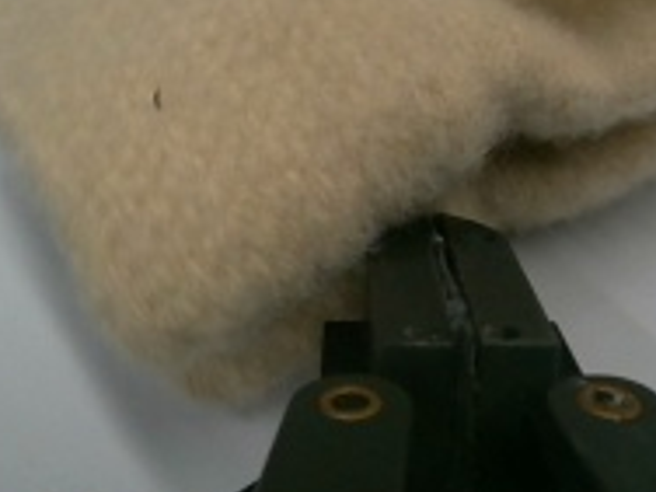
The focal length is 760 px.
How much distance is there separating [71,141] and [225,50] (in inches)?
0.89

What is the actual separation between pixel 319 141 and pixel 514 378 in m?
0.036

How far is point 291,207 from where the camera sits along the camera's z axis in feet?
0.294

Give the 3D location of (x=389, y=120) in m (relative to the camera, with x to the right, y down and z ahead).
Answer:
(0.008, -0.015, 0.092)

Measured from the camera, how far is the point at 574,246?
0.113 metres

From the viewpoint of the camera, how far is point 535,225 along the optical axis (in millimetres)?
113

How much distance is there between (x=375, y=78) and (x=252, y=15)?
0.018 meters

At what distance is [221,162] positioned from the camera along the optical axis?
9.2 centimetres

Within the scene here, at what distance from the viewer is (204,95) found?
0.313ft

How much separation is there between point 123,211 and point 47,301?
0.173 ft

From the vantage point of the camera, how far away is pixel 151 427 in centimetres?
12.0

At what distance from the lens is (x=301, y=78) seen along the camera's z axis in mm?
106

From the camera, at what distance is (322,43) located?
10.4cm

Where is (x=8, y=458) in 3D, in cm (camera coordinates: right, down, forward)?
(-5.2, 3.4, 12.6)

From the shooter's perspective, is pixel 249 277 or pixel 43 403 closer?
pixel 249 277

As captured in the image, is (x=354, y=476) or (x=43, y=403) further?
(x=43, y=403)

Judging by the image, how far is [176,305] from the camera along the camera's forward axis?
0.090m

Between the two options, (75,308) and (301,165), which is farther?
(75,308)

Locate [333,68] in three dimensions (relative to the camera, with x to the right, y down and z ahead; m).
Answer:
(0.001, -0.025, 0.108)

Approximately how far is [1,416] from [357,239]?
0.243 ft

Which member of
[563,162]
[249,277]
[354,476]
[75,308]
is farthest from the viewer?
[75,308]

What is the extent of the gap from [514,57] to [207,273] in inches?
1.80

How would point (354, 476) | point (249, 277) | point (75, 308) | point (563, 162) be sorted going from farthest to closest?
point (75, 308) > point (563, 162) > point (249, 277) > point (354, 476)
